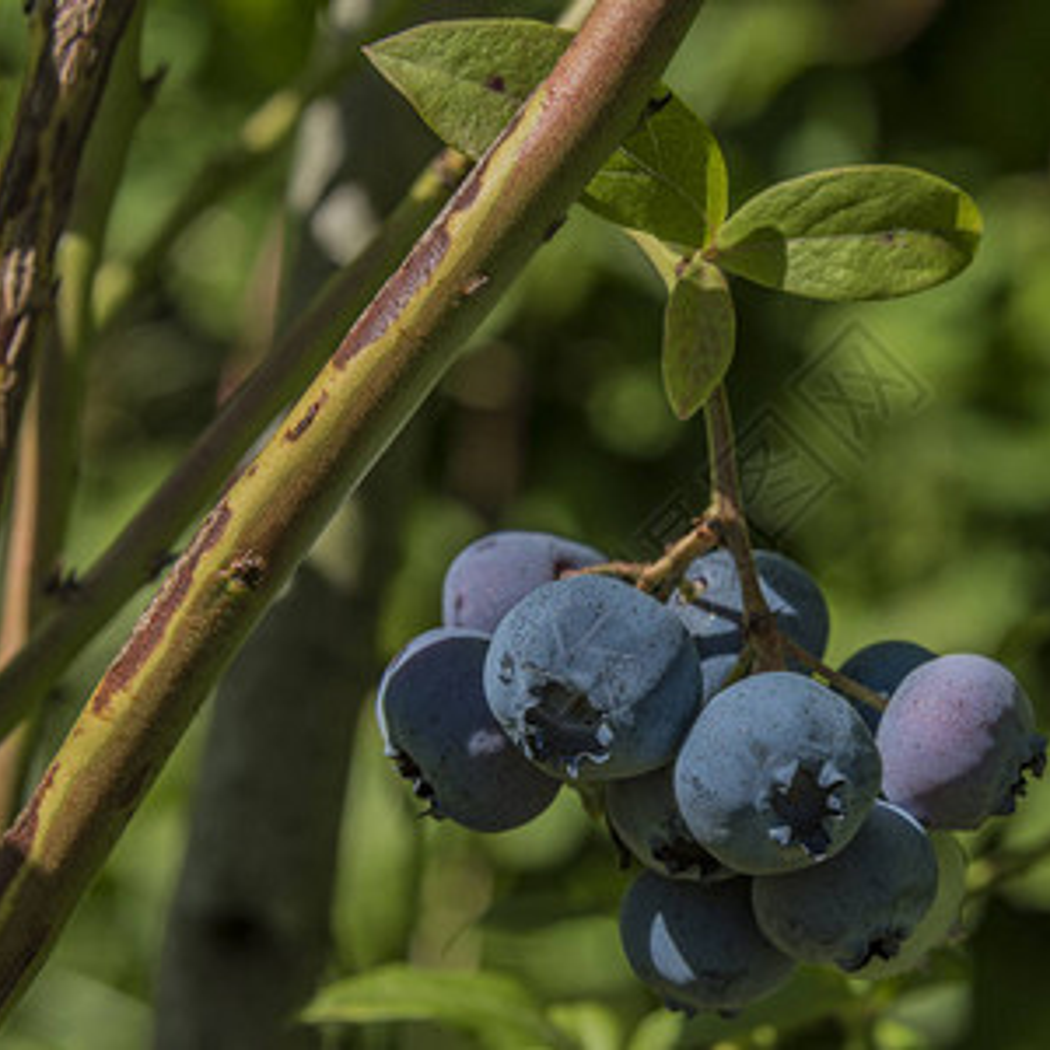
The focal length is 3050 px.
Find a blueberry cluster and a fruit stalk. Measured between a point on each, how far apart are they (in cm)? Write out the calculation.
Blueberry cluster: at (715, 757), depth ~ 21.1 cm
Fruit stalk: at (740, 533), depth ~ 22.0 cm
Offset across the image ~ 1.6 cm
Depth offset = 22.0 - 21.1 = 0.9 cm
Straight-line distance = sqrt(offset across the image**2 + depth offset**2) = sqrt(1.6**2 + 0.9**2) = 1.8 cm
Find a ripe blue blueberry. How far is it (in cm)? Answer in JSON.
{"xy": [593, 680], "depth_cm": 21.0}
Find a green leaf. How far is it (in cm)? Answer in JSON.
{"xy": [498, 85], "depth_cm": 21.0}
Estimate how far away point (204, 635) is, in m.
0.20
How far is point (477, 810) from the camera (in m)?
0.22
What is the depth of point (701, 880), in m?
0.22
